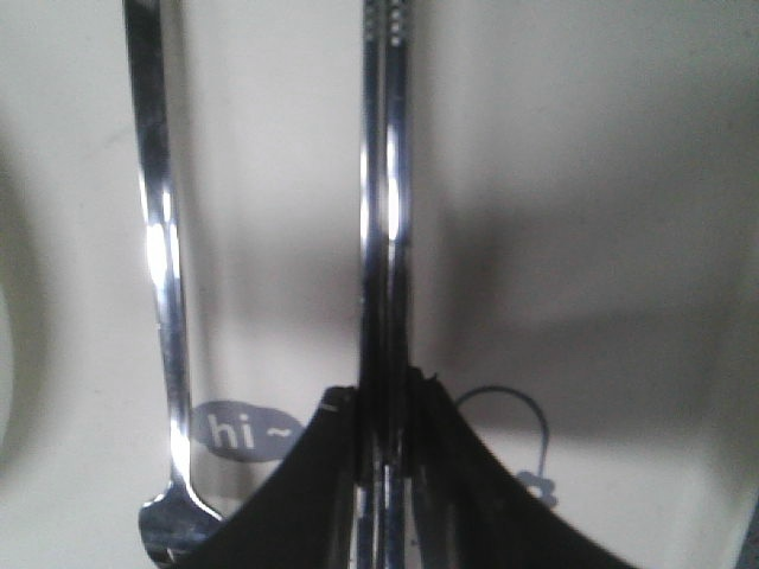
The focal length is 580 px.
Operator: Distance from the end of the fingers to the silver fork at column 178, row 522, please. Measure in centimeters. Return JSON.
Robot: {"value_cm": 6.5}
